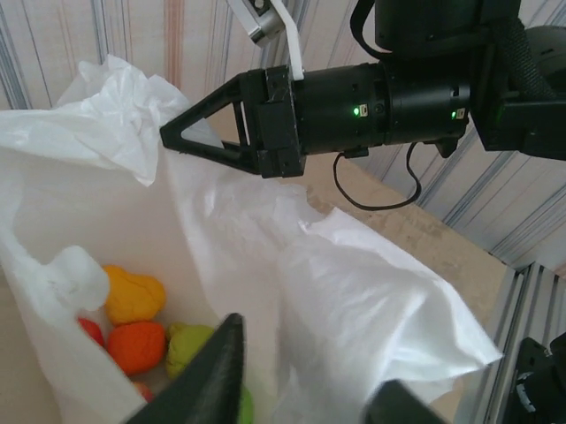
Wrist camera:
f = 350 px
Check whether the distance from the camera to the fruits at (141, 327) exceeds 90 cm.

No

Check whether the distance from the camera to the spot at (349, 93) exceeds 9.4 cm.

Yes

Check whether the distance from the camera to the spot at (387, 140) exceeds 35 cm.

No

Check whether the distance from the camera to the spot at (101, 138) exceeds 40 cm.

No

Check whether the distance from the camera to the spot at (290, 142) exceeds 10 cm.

Yes

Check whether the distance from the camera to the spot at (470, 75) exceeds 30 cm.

No

